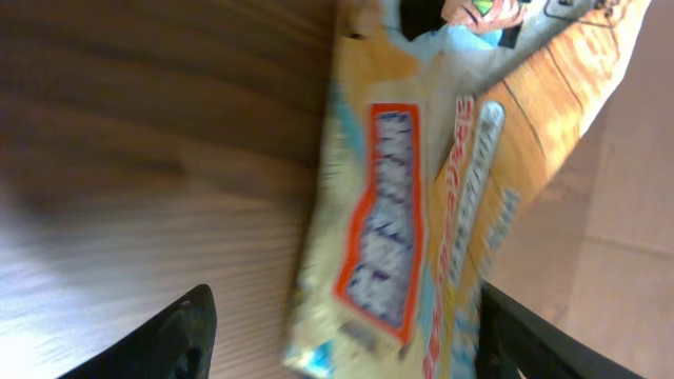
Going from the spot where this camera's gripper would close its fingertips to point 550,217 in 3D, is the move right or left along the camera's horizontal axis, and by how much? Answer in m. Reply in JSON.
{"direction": "right", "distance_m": 0.290}

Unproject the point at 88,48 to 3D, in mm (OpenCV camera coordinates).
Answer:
(-79, -45, 109)

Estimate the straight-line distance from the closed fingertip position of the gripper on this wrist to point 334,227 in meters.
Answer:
0.07

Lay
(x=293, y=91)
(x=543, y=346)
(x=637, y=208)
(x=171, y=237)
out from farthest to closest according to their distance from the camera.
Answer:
1. (x=637, y=208)
2. (x=293, y=91)
3. (x=171, y=237)
4. (x=543, y=346)

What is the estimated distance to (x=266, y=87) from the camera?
0.500 feet

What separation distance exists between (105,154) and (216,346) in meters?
0.08

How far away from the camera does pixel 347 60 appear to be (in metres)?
0.17

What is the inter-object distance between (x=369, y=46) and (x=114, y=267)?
5.57 inches

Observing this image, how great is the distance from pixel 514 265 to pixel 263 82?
36.2cm

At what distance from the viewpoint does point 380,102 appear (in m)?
0.16

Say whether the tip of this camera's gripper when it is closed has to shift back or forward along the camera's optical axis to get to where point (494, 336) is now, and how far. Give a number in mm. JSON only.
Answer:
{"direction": "back", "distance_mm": 20}

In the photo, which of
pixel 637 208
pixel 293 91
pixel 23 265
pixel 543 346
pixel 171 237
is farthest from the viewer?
pixel 637 208

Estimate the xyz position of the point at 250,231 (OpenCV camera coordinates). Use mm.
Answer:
(-38, 20, 156)

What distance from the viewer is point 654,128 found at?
522mm

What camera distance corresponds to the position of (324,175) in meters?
0.17

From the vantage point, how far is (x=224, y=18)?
0.14 meters

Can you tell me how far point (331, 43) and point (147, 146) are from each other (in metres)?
0.10

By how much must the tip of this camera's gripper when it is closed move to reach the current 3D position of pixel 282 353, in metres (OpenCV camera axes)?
(-0.027, 0.052, 0.083)

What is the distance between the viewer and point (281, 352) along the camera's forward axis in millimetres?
178

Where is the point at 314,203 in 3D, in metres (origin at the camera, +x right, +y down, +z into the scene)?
(-0.010, 0.008, 0.179)

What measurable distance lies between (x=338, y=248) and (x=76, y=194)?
106 millimetres

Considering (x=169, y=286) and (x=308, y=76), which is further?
(x=308, y=76)

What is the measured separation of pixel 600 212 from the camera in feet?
1.85

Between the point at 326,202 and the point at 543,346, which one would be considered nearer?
the point at 543,346

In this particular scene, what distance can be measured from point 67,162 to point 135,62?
1.58 inches

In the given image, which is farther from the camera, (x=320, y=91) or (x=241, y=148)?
(x=320, y=91)

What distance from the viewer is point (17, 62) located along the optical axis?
0.10 m
